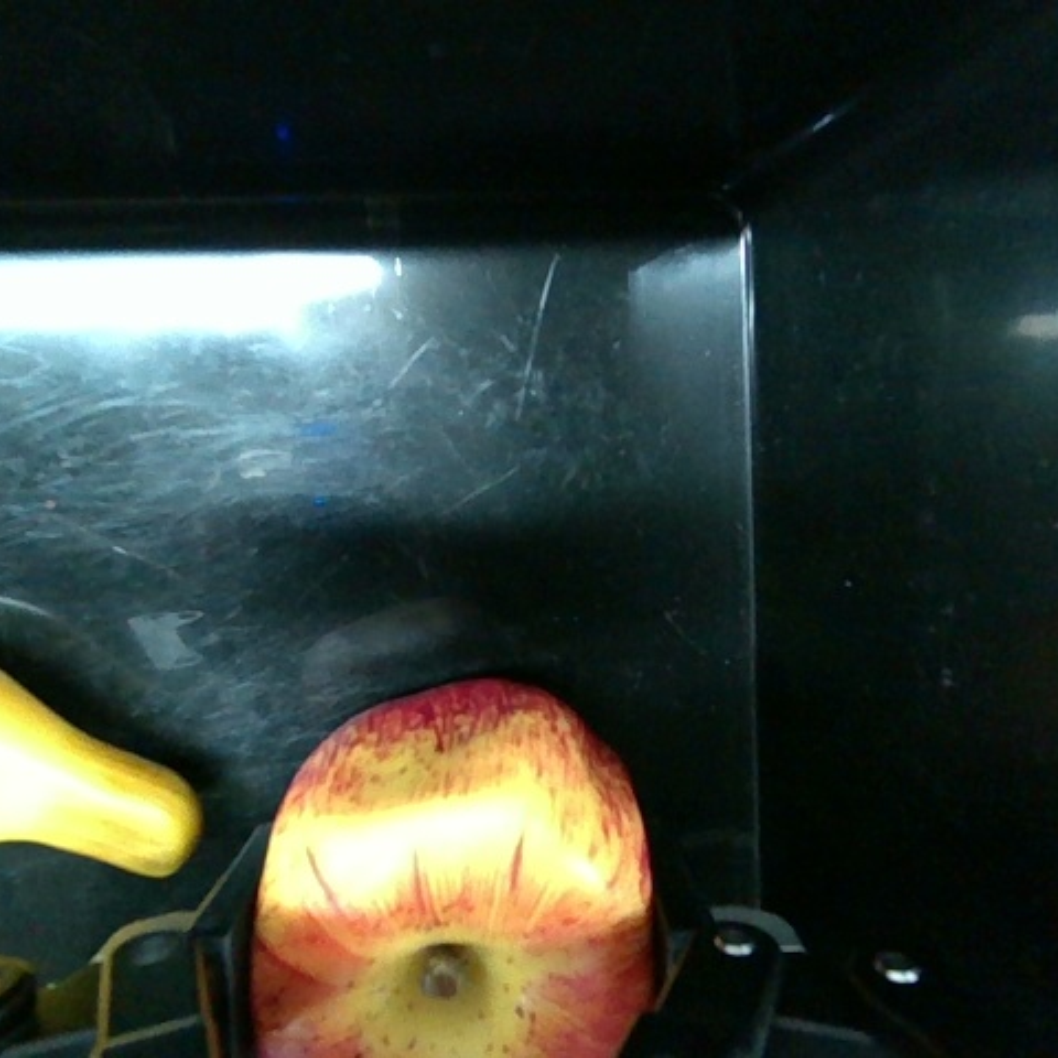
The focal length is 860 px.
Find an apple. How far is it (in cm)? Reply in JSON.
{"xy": [452, 909], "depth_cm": 12.0}
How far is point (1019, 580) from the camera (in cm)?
11.9
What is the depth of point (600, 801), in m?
0.130
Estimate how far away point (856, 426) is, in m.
0.151
